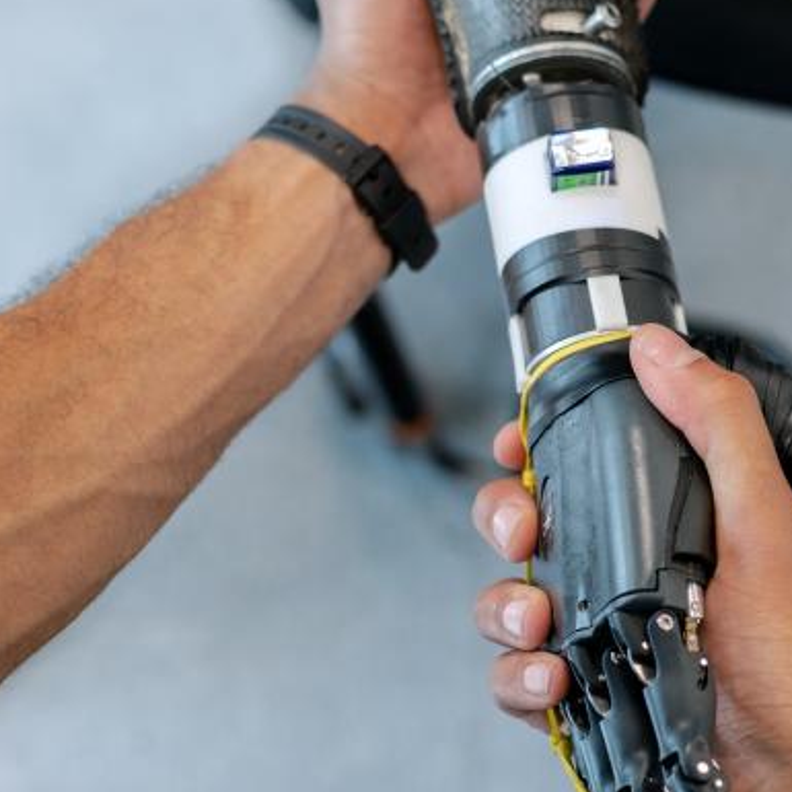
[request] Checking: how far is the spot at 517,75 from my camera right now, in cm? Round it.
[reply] around 58 cm
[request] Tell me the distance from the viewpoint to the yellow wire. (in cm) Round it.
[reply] around 56 cm
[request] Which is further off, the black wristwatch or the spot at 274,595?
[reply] the spot at 274,595
